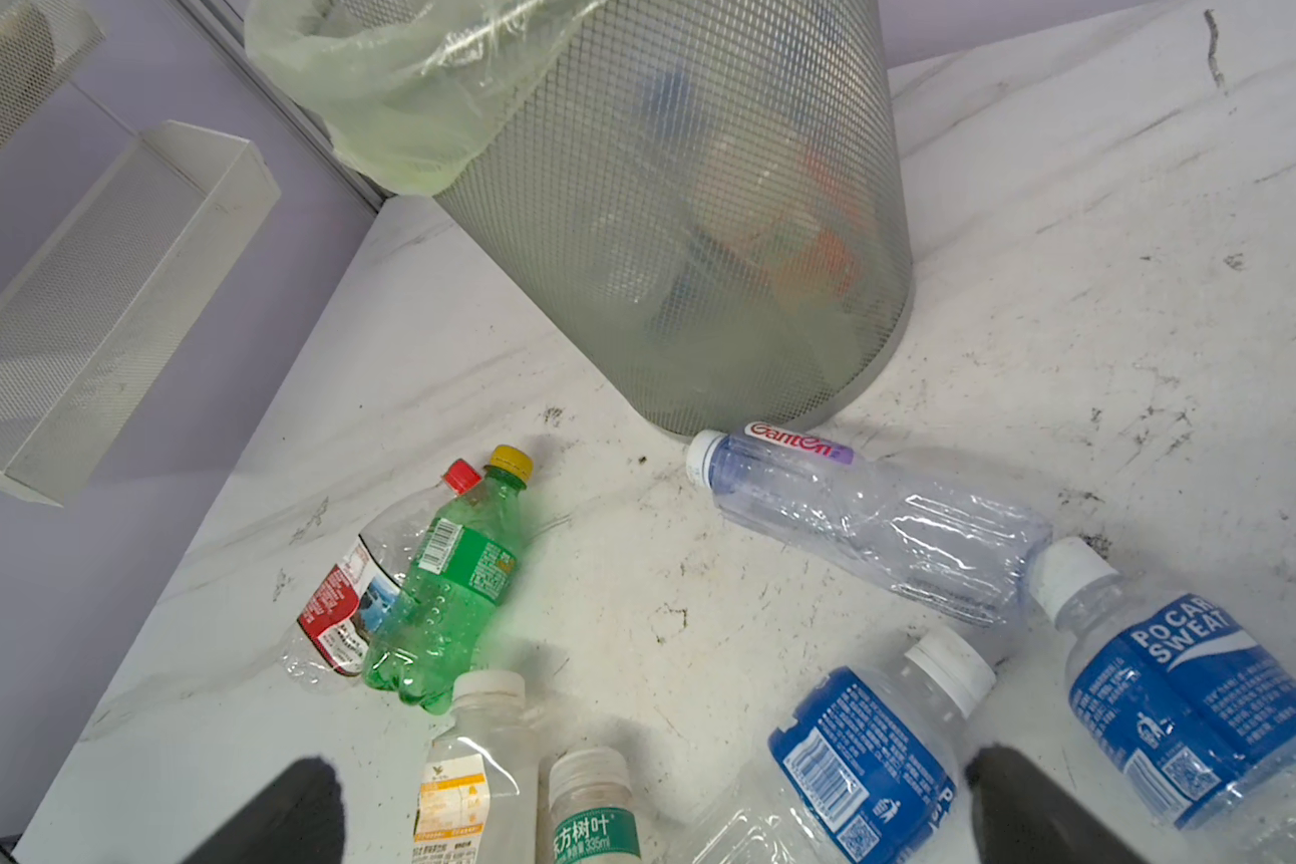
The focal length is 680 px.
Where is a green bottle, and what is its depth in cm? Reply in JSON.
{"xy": [427, 637], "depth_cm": 40.2}
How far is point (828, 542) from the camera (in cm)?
32.9
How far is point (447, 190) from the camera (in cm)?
28.1
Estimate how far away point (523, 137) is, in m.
0.242
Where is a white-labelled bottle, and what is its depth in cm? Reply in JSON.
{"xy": [473, 842], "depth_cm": 32.7}
